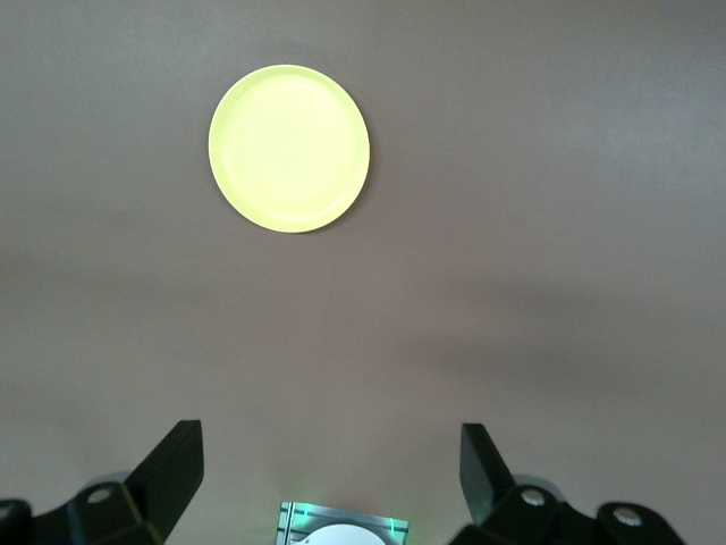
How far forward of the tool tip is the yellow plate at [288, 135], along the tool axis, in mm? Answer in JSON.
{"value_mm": 369}

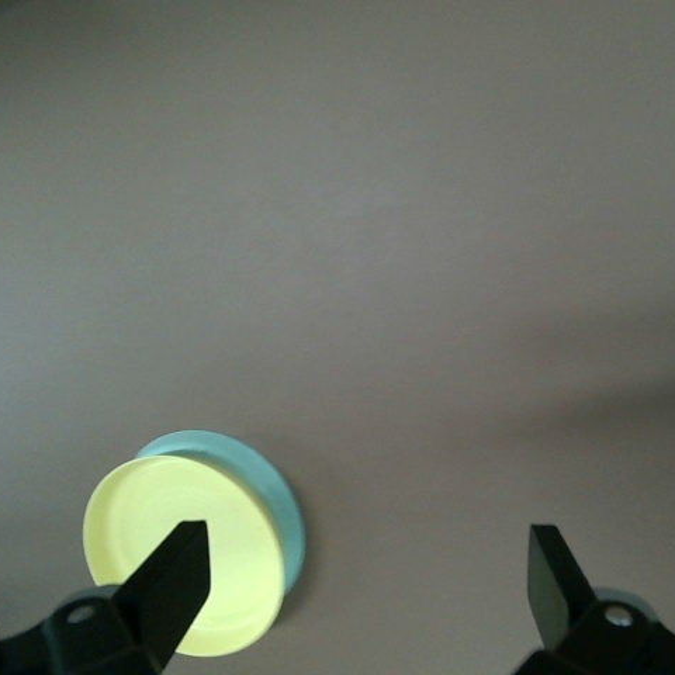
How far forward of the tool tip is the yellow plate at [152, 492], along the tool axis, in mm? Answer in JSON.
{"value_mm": 290}

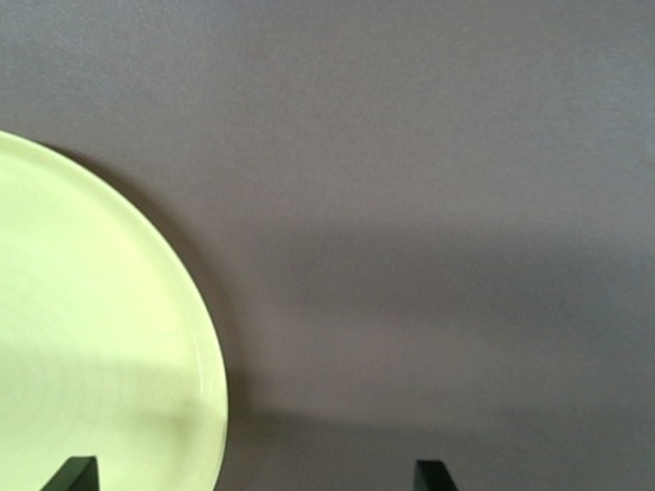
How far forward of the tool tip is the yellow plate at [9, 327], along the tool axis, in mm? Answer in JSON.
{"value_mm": 47}

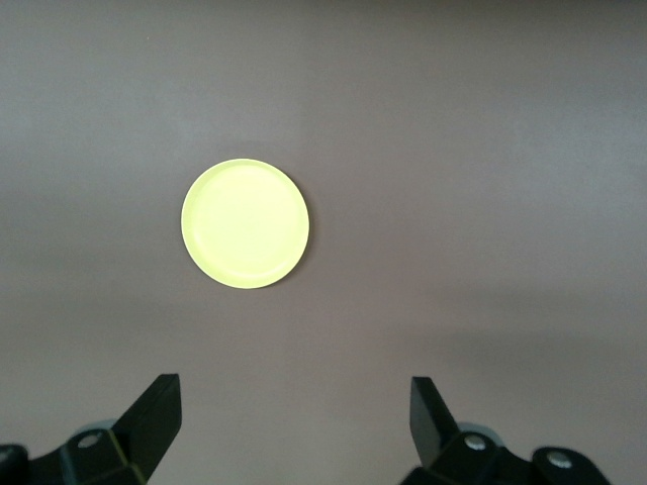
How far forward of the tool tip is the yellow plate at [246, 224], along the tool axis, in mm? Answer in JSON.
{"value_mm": 414}

